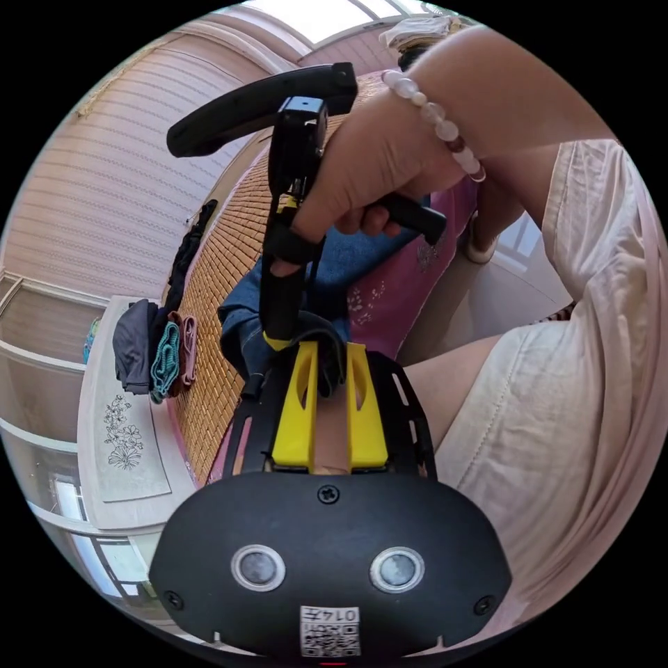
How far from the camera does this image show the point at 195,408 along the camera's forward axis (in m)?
0.559

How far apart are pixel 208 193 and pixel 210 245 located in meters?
1.290

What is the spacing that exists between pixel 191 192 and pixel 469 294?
2269mm

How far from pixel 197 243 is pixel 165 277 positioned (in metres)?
1.133

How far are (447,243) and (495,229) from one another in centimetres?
24.6

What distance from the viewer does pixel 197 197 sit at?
4.103 ft

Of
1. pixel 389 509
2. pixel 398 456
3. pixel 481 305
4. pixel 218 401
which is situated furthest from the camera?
pixel 481 305

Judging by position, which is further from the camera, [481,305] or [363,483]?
[481,305]

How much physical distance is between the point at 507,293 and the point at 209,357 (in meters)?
1.042

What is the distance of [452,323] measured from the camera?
0.659 meters

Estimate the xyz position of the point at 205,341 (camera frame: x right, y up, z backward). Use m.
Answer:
(-0.425, -0.001, -0.554)

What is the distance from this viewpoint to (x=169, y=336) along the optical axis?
0.517 metres

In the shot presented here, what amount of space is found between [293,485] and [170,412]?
46.32 inches

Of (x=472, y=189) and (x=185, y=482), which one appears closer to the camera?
(x=472, y=189)

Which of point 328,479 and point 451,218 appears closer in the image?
point 328,479

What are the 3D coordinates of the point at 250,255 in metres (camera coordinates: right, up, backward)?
(-0.228, 0.226, -0.463)

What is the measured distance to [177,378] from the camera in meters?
0.545

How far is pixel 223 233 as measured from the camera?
26.30 inches

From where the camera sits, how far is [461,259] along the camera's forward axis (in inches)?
25.83

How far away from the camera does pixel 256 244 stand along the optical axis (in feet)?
1.512

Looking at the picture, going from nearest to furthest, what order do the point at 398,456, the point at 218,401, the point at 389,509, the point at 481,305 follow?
the point at 389,509, the point at 398,456, the point at 218,401, the point at 481,305

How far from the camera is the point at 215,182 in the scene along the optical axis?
1264 millimetres

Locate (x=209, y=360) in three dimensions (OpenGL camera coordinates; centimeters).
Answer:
(-37.7, -5.8, -50.9)
